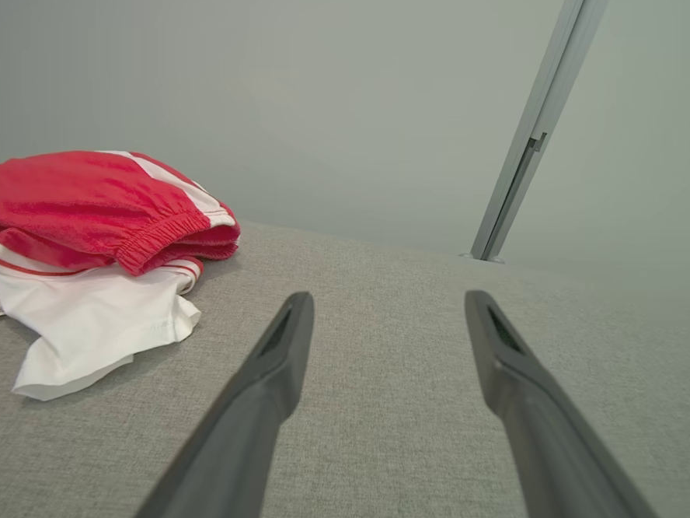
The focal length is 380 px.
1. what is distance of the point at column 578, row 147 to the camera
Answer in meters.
About 0.673m from the camera.
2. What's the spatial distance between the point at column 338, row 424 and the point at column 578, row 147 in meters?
Straight line: 0.703m.
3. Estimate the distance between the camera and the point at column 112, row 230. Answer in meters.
Depth: 0.270m.
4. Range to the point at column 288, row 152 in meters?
0.708m or so.
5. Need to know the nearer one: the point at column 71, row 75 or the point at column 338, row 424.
That would be the point at column 338, row 424.
